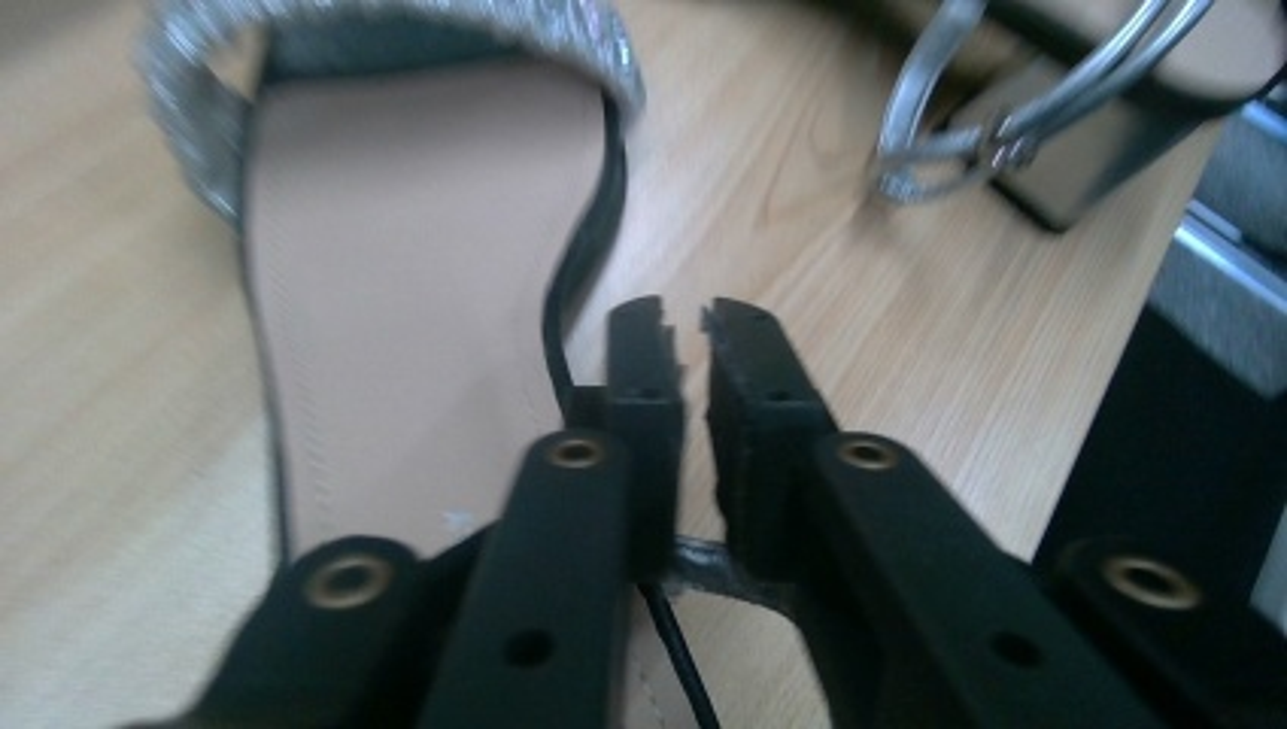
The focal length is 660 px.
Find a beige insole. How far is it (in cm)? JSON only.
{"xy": [423, 177], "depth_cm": 14.3}
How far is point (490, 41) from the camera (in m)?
0.151
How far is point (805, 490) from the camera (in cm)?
7.6
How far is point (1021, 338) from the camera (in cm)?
17.7
